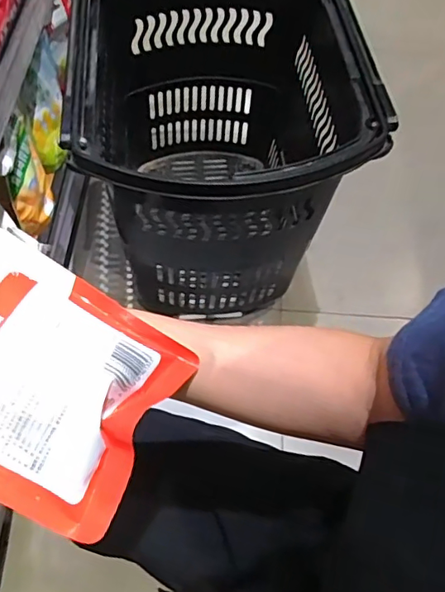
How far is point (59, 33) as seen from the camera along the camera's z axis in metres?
0.891

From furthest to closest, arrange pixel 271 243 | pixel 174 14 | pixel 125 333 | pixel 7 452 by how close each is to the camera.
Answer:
pixel 174 14 → pixel 271 243 → pixel 125 333 → pixel 7 452

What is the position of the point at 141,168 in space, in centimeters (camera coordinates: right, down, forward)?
(-16.0, -24.6, 101.1)

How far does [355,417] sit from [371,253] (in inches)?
28.55

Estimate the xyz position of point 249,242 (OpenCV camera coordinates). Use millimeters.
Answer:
(32, -69, 692)

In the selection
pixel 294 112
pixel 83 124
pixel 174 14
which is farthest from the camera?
pixel 294 112

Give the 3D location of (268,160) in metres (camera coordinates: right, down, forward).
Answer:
(0.082, -0.254, 1.016)

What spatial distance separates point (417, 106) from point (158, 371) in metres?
1.172

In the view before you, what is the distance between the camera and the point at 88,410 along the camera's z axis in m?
0.297

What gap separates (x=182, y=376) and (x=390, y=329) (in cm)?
67.1

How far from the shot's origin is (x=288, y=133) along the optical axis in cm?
102.8

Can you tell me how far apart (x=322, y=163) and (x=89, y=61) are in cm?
34.0

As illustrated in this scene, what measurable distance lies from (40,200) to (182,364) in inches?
23.30

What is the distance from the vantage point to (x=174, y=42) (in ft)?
2.928

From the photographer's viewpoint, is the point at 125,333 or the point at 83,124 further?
the point at 83,124

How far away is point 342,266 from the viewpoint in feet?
3.312

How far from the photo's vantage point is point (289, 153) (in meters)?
1.062

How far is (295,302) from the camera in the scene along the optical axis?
36.05 inches

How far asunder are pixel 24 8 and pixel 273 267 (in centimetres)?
53.8

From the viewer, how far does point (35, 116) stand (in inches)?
33.90

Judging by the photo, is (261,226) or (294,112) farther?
(294,112)

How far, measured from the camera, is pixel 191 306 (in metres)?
0.829

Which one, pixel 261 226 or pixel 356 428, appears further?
pixel 261 226
